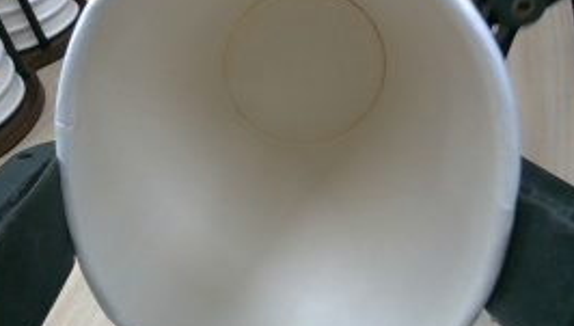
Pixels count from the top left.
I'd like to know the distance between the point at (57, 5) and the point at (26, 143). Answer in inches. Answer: 4.4 inches
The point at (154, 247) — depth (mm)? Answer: 97 millimetres
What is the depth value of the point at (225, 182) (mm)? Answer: 120 millimetres
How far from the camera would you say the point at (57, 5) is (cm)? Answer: 31.5 centimetres
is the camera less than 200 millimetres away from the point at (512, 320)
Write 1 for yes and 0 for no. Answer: 1
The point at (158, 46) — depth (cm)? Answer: 8.7 centimetres
